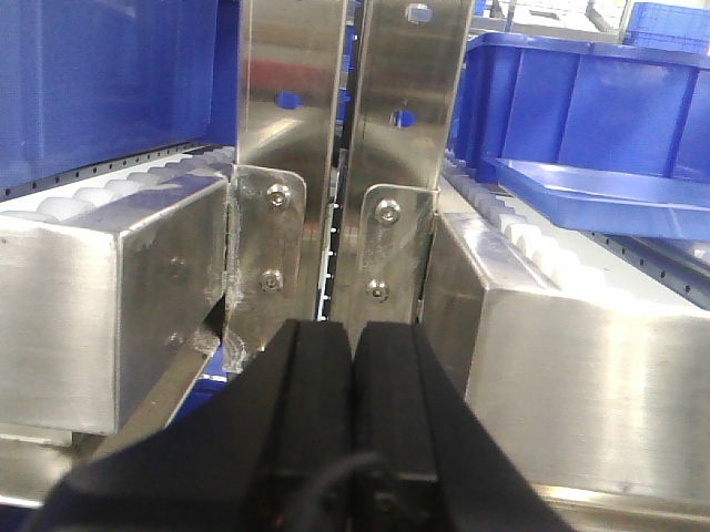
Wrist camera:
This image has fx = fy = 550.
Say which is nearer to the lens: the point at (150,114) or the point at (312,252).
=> Between the point at (312,252) and the point at (150,114), the nearer to the camera turns out to be the point at (312,252).
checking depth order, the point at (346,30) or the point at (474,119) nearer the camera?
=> Of the point at (346,30) and the point at (474,119), the shallower in depth is the point at (346,30).
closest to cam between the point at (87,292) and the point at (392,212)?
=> Of the point at (87,292) and the point at (392,212), the camera is closer to the point at (87,292).
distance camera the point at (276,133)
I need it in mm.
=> From the lens, the point at (276,133) is about 270 mm away.
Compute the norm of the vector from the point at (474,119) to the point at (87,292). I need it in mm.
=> The point at (474,119) and the point at (87,292) are 595 mm apart.
